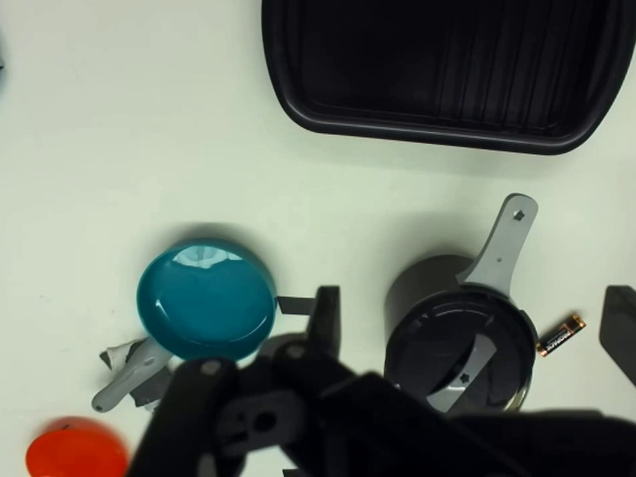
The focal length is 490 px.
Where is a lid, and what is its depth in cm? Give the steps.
Location: (460, 355)
Edge pixels: (386, 352), (534, 352)
Size in the image = 534 - 386 = 148 px
Physical size: about 11.1 cm
Depth = focal length * physical size / size in the image = 490 * 11.1 / 148 = 36.8 cm
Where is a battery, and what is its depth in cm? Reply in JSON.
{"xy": [568, 328], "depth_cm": 44.3}
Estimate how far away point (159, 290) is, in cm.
42.3
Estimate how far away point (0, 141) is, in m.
0.379
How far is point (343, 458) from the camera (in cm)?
9.8
